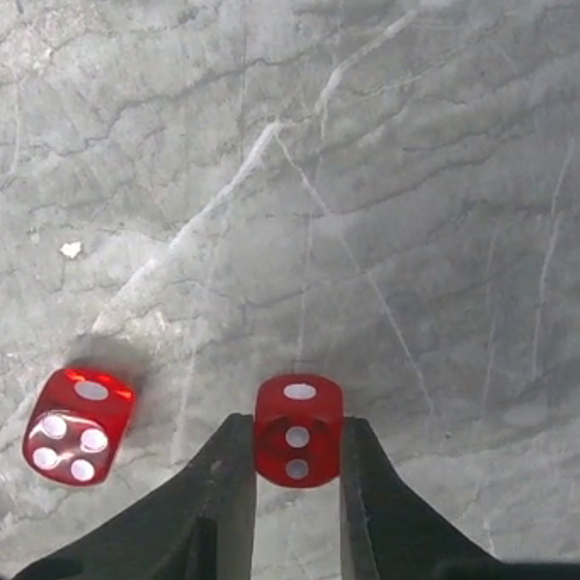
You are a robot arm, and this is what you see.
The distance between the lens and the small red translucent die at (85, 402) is 14.3cm.
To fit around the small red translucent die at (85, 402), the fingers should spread 1.7cm.
